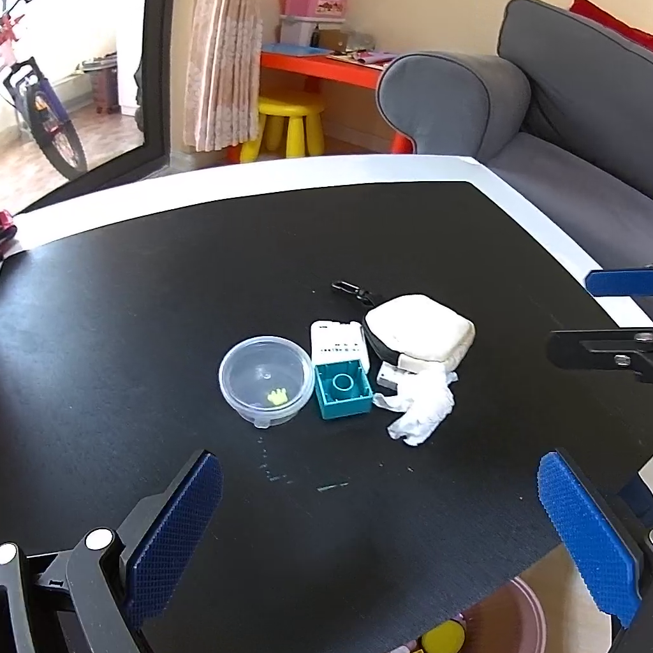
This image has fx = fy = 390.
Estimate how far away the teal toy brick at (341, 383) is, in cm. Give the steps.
True size ≈ 3.6 cm
Edges: (337, 362), (348, 415)
Size in pixels = √((348 - 337)² + (415 - 362)²) = 54 px
Distance = focal length × true size / size in pixels = 390 × 3.6 / 54 = 26.0 cm
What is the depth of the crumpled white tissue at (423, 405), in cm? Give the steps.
True size ≈ 4.0 cm
Edges: (403, 376), (437, 426)
Size in pixels = √((437 - 403)² + (426 - 376)²) = 60 px
Distance = focal length × true size / size in pixels = 390 × 4.0 / 60 = 26.0 cm
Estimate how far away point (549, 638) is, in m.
0.524
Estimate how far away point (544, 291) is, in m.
0.397
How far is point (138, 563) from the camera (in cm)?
6.1
